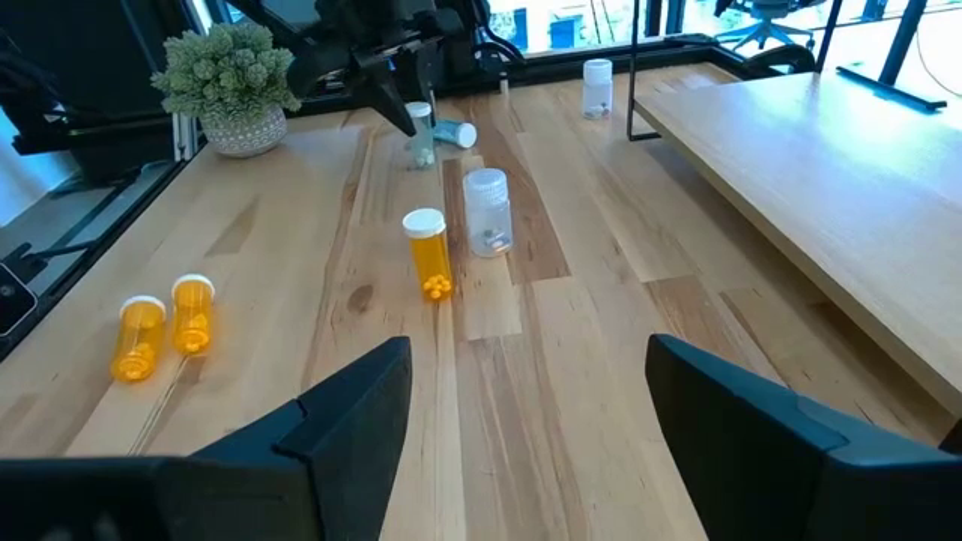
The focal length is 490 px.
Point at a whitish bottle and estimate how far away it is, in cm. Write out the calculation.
Location: (486, 211)
Endpoints: (483, 168), (491, 256)
Span in pixels = √((491 - 483)² + (256 - 168)²) = 88 px
Physical span ≈ 6.7 cm
Distance = focal length × physical span / span in pixels = 490 × 6.7 / 88 = 37.3 cm
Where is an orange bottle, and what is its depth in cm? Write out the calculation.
Location: (429, 257)
Endpoints: (419, 208), (443, 298)
Span in pixels = √((443 - 419)² + (298 - 208)²) = 93 px
Physical span ≈ 6.5 cm
Distance = focal length × physical span / span in pixels = 490 × 6.5 / 93 = 34.2 cm
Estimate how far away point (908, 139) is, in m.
0.37
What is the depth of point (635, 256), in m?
0.36
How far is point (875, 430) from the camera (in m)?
0.06
